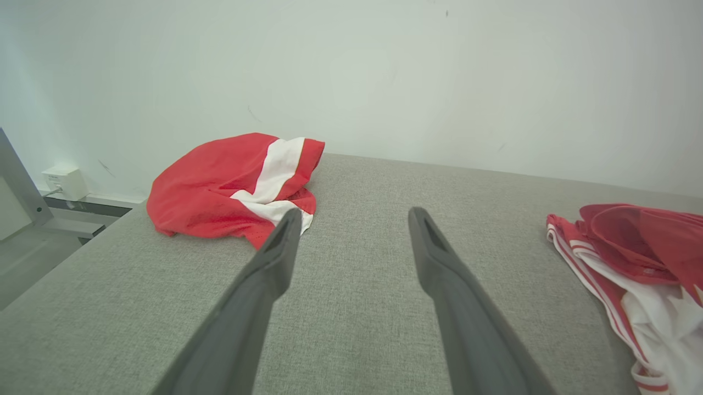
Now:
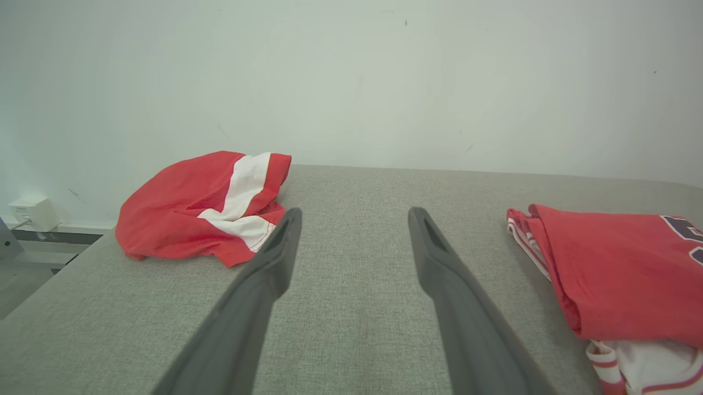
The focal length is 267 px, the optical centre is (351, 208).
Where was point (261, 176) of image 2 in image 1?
[294, 161]
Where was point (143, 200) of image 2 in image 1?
[175, 177]
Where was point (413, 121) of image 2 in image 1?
[446, 116]
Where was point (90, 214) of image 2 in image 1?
[117, 187]
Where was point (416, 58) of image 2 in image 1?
[456, 50]
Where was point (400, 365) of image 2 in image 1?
[433, 367]
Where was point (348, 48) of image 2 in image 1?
[386, 35]
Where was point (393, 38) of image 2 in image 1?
[434, 27]
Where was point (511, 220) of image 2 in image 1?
[551, 226]
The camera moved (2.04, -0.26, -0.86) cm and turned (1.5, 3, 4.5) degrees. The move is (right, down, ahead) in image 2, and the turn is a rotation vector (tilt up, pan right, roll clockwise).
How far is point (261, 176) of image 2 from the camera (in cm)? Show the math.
Same point in image 1: (294, 161)
Lens distortion: small
Without the rotation = (294, 161) rotated by (-1.5, -3, -4.5) degrees = (276, 173)
Parallax in x = 276 − 261 = 15 px
Pixels from centre = 276 − 351 = -75 px
Depth = (focal length × move right − pixels from centre × move ahead) / parallax = (267 × 2.04 − (-75) × (-0.86)) / 15 = (544.68 − 64.5) / 15 = 480.18 / 15 = 32.0 cm
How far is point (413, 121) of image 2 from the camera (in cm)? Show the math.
Same point in image 1: (446, 116)
Lens distortion: small
Without the rotation = (446, 116) rotated by (-1.5, -3, -4.5) degrees = (423, 119)
Parallax in x = 423 − 413 = 10 px
Pixels from centre = 423 − 351 = 72 px
Depth = (focal length × move right − pixels from centre × move ahead) / parallax = (267 × 2.04 − 72 × (-0.86)) / 10 = (544.68 − (-61.92)) / 10 = 606.6 / 10 = 60.7 cm
